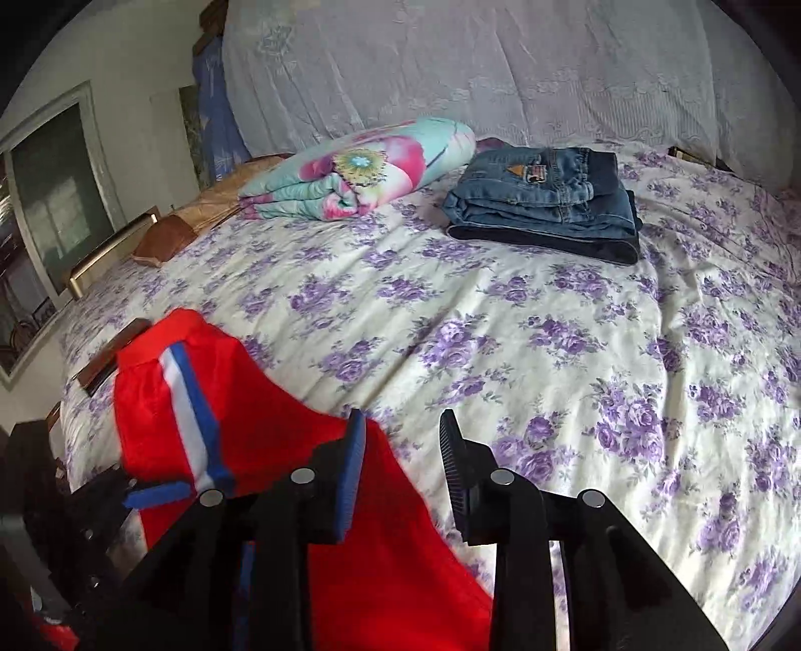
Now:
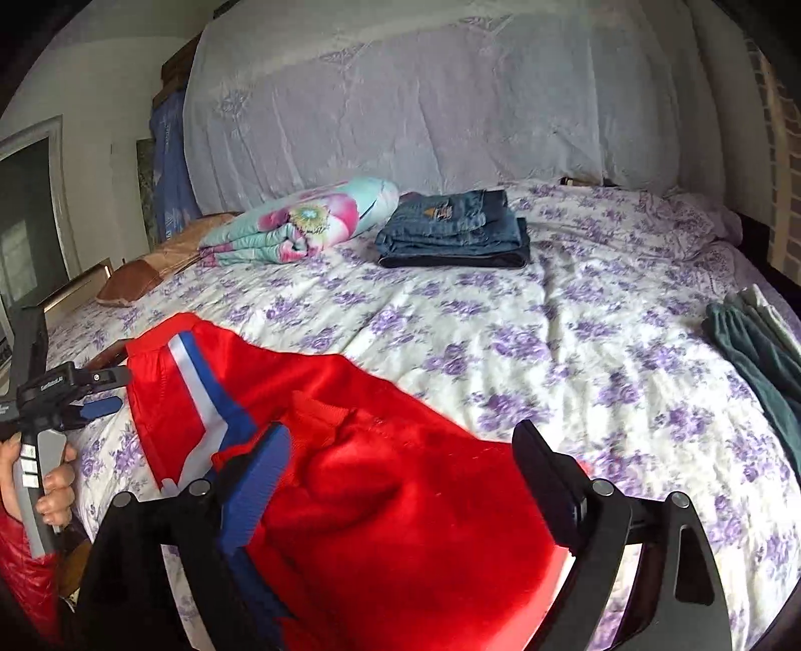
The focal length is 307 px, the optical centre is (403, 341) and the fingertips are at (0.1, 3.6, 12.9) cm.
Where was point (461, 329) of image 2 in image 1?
[555, 384]
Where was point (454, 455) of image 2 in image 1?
out of view
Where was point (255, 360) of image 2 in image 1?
[257, 397]
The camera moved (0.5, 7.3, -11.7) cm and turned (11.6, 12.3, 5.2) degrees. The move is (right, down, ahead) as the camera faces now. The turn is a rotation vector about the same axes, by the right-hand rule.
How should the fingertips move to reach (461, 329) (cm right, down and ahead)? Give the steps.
Match in image 1: (555, 384)
Lens distortion: small
Corrected for the turn = (555, 384) rotated by (-11.6, -12.3, -5.2) degrees = (490, 433)
Parallax in y = 433 - 329 = 104 px
Pixels from centre = 433 - 341 = 92 px
Depth = (focal length × move down - pixels from centre × move ahead) / parallax = (307 × 7.3 - 92 × (-11.7)) / 104 = (2241.1 - (-1076.4)) / 104 = 3317.5 / 104 = 31.9 cm
Right of the camera = (x - centre x) × depth / focal length = (461 - 403) × 31.9 / 307 = 6.0 cm
Down from the camera = (y - centre y) × depth / focal length = (329 - 341) × 31.9 / 307 = -1.2 cm
From the fingertips = (right, down, depth) - fingertips = (6.0, -1.2, 31.9) - (0.1, 3.6, 12.9) = (5.9, -4.8, 19.0) cm
Between the fingers? no
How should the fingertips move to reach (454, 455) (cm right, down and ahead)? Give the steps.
Match in image 1: out of view, so can't triangulate
Depth ≈ 16.1 cm
Right of the camera ≈ 2.8 cm
Down from the camera ≈ 6.3 cm
From the fingertips = (right, down, depth) - fingertips = (2.8, 6.3, 16.1) - (0.1, 3.6, 12.9) = (2.7, 2.7, 3.2) cm
Between the fingers? no
